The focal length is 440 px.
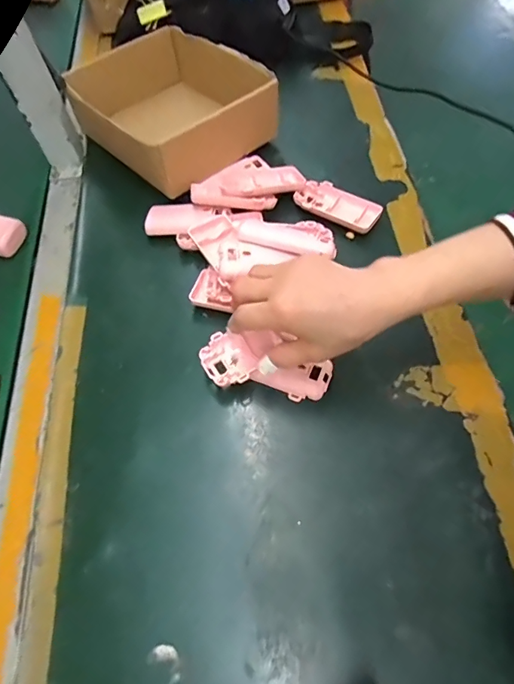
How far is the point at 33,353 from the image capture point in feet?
1.419

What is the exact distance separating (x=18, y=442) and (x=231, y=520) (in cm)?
19.9

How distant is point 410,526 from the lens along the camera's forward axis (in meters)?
0.338

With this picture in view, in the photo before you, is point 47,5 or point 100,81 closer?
point 100,81

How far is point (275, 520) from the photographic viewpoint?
1.125 feet

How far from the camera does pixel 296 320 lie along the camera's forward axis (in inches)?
12.19

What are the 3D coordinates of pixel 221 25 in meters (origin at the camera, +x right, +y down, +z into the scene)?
(-0.049, -0.439, 0.613)

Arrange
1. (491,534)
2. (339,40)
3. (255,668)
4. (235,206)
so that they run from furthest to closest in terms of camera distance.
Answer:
(339,40), (235,206), (491,534), (255,668)

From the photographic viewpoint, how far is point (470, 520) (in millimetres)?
341

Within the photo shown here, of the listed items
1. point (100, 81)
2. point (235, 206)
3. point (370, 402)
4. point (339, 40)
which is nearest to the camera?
point (370, 402)

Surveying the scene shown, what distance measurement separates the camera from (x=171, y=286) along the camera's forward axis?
0.467 m

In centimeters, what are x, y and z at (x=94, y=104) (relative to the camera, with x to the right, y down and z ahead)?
(-20.6, -30.3, 56.3)

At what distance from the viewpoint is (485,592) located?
316 mm

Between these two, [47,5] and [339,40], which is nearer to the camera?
[339,40]

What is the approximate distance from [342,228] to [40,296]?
0.329m

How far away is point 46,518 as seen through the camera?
350mm

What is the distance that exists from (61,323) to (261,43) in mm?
492

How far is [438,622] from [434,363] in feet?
0.669

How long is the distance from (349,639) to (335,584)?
34 millimetres

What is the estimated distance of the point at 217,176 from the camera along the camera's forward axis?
0.524m

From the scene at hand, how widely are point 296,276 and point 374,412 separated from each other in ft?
0.482

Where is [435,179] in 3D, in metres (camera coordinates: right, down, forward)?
(0.659, -0.602, 1.639)

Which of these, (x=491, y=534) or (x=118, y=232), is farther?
(x=118, y=232)
